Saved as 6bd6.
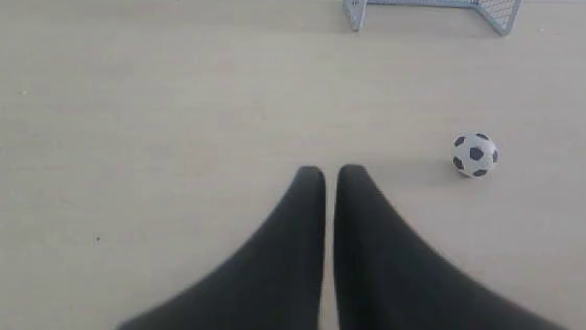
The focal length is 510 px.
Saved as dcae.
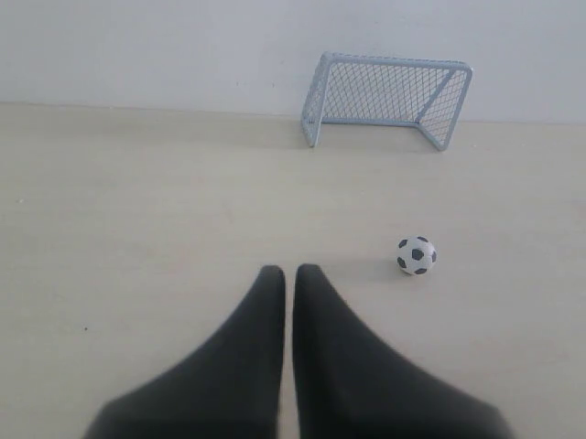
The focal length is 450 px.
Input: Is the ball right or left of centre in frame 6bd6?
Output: right
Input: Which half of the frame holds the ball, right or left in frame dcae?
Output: right
